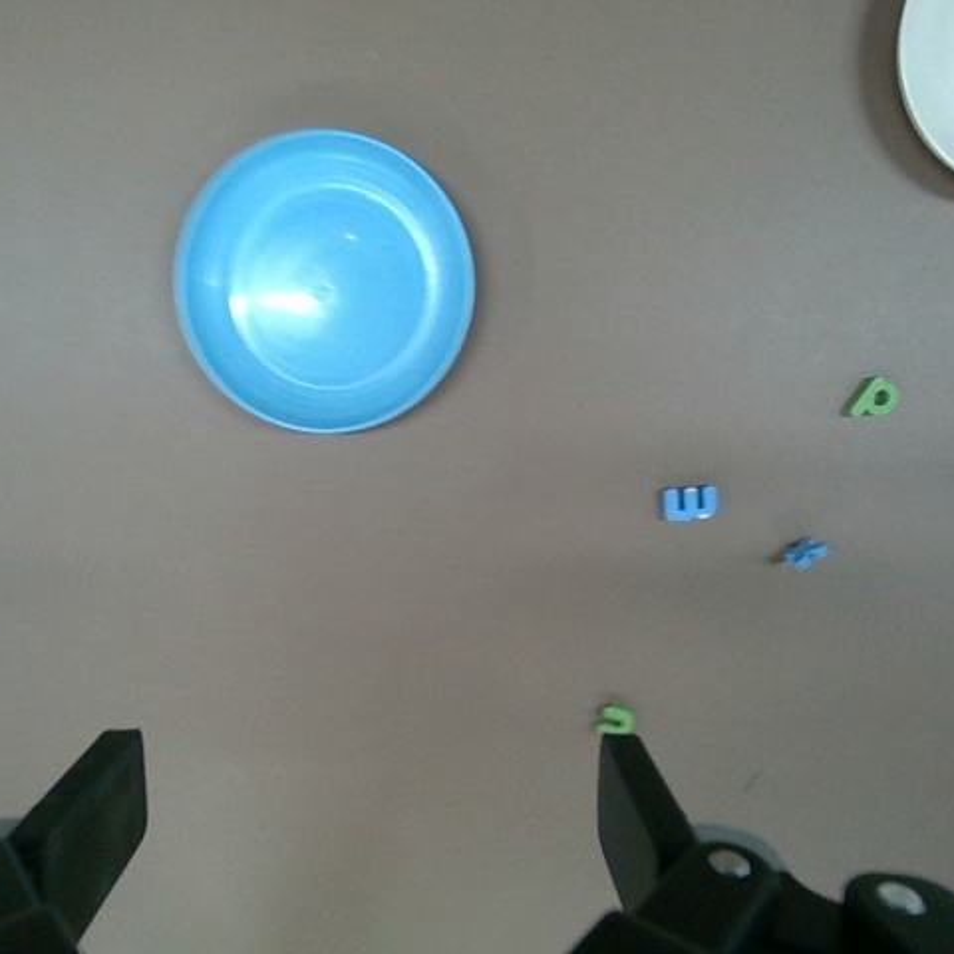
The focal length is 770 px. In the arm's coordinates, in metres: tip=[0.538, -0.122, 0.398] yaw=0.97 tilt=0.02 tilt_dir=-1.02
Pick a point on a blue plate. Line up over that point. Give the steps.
Blue plate: pixel (322, 257)
Spot straight below the gripper: (411, 509)
Gap right in the image ≈ -0.057 m
Gap up in the image ≈ 0.179 m
Image right, in the arm's axes = (cos(yaw), sin(yaw)) = (cos(0.97), sin(0.97)) = (0.565, 0.825)
Image up, in the arm's axes = (-sin(yaw), cos(yaw)) = (-0.825, 0.565)
Move = gap right × image right + gap up × image up = -0.057 × (0.565, 0.825) + 0.179 × (-0.825, 0.565) = (-0.180, 0.054) m
Goal = tip + move = (0.538, -0.122) + (-0.180, 0.054) = (0.358, -0.068) m
Distance to move = √((-0.180)² + 0.054²) = 0.188 m
Lined up before the move (within 0.02 m)? 0.188 ≥ 0.02, so no
